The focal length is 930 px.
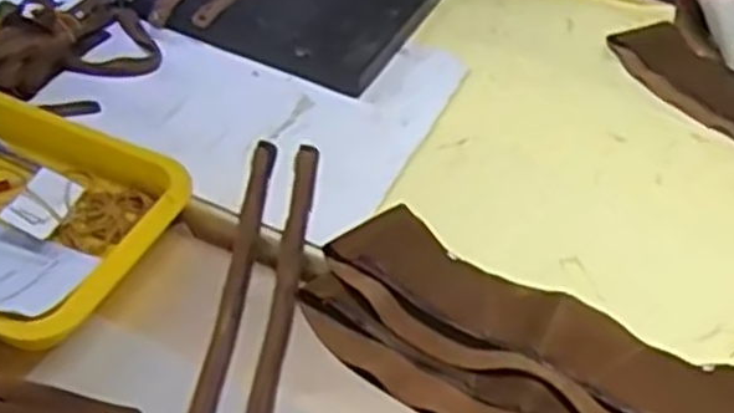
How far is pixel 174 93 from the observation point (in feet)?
2.703

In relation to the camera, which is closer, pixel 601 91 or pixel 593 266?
pixel 593 266

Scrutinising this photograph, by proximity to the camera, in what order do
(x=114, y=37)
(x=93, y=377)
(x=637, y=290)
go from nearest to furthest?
(x=93, y=377), (x=637, y=290), (x=114, y=37)

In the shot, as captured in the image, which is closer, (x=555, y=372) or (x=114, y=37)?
(x=555, y=372)

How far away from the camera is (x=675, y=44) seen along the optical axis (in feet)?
3.131

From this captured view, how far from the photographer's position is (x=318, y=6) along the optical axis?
2.974ft

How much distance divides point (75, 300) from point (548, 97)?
473 millimetres

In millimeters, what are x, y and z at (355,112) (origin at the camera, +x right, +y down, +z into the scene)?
(-10, -83, 824)

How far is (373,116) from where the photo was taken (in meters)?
0.827

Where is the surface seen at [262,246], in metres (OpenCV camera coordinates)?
(-0.080, 0.031, 0.713)

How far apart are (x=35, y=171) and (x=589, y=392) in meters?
0.444

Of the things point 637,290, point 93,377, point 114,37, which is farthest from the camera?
point 114,37

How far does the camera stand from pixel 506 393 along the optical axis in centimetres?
63.0

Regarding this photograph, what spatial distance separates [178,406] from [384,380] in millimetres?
141

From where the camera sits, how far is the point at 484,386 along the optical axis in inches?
25.18

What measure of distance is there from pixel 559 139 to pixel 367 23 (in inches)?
8.57

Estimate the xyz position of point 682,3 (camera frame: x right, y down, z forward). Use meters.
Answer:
(0.323, -0.207, 0.956)

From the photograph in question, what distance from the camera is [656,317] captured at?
699 millimetres

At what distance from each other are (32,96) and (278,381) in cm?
35.4

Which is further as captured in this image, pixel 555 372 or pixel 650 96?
pixel 650 96

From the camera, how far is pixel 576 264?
2.432ft

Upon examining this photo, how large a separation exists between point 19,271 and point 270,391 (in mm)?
202

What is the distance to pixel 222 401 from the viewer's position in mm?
615
